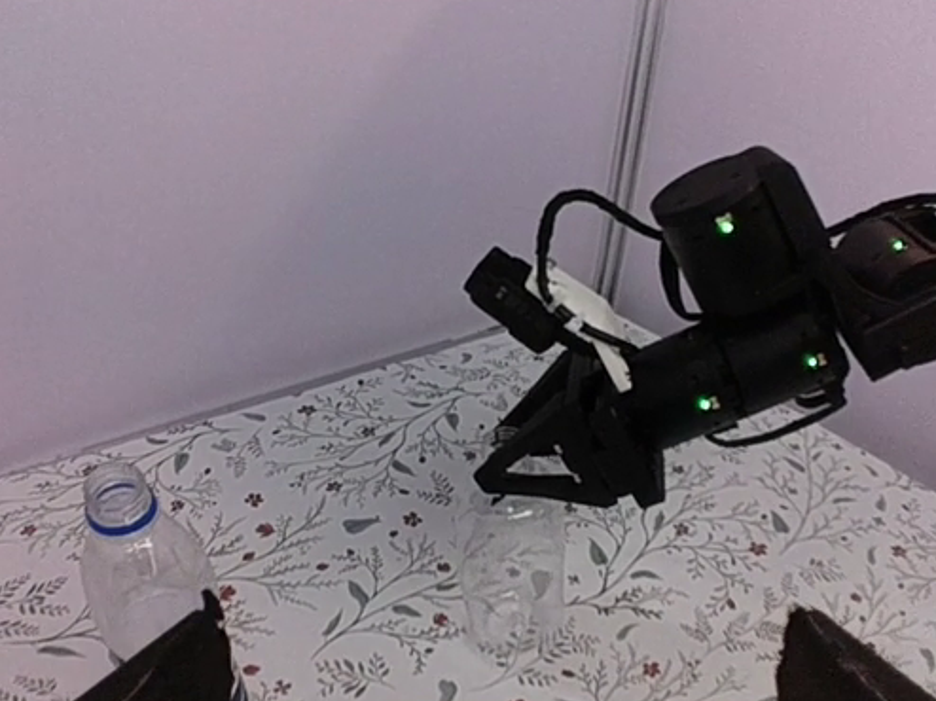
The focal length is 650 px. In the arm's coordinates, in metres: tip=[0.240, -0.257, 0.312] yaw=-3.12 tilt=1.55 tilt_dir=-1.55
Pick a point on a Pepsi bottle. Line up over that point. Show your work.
Pepsi bottle: pixel (139, 573)
Going straight down, the gripper lands: below the picture
Gap right in the picture ≈ -0.130 m
Gap up in the picture ≈ 0.088 m
Picture right, in the arm's axes = (cos(yaw), sin(yaw)) = (cos(-3.12), sin(-3.12)) = (-1.000, -0.022)
Picture up, in the arm's axes = (-sin(yaw), cos(yaw)) = (0.022, -1.000)
Move = gap right · picture right + gap up · picture up = -0.130 · (-1.000, -0.022) + 0.088 · (0.022, -1.000) = (0.132, -0.085) m
Goal = tip + move = (0.240, -0.257) + (0.132, -0.085) = (0.372, -0.342) m
Distance to move = √(0.132² + (-0.085)²) = 0.157 m
Lined up before moving (within 0.02 m)? 0.157 ≥ 0.02, so no
